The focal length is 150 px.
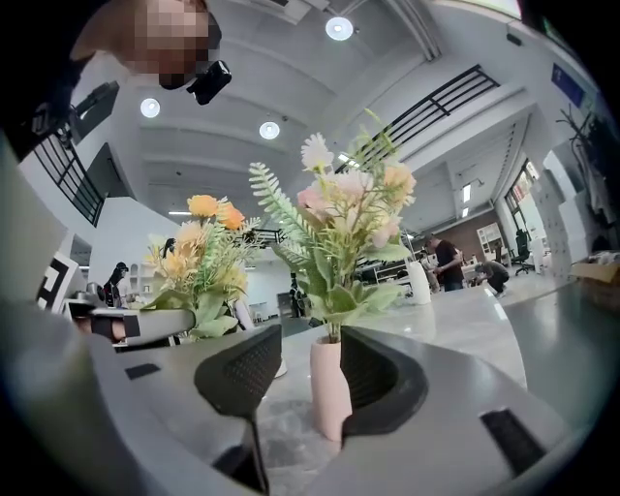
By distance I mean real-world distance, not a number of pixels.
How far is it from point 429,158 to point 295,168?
500.9cm

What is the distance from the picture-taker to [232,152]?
4.298 m

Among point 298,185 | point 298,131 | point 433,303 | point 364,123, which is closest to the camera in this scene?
point 433,303

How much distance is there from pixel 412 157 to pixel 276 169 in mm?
5059

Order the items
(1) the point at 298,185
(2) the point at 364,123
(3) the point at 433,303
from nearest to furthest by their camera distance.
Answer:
(3) the point at 433,303
(2) the point at 364,123
(1) the point at 298,185

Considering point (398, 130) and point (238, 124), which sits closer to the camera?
point (398, 130)

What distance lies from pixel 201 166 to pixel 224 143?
135.0 cm

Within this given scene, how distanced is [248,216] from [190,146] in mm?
4403

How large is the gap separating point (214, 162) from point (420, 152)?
20.564ft

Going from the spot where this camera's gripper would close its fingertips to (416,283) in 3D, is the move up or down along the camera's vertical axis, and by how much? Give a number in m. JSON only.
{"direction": "down", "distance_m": 0.080}

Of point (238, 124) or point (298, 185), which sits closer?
point (238, 124)

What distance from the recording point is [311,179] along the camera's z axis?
6138mm

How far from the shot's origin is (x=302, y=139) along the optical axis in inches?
173.06

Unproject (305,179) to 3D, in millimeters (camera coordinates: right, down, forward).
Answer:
(-208, -3295, 6115)

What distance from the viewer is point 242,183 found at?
5.667 m

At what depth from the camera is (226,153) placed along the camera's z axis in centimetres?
426.5

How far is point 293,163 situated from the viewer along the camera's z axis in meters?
5.296

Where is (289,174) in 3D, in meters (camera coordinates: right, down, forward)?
(-0.902, -3.364, 5.778)

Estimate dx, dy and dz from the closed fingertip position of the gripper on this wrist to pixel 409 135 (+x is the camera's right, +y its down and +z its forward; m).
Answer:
(1.799, -2.201, 1.812)

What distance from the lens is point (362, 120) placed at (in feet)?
9.534

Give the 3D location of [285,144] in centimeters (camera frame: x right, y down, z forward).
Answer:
(-89.8, -391.1, 451.9)

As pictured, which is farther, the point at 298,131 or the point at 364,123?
the point at 298,131

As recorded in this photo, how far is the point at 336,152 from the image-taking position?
497.1 centimetres

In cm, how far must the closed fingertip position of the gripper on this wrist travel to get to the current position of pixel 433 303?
66.6

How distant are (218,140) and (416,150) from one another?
5620mm

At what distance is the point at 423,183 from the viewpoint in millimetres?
2520

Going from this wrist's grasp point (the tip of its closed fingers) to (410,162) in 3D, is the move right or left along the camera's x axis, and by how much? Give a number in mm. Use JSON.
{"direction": "right", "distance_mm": 1641}
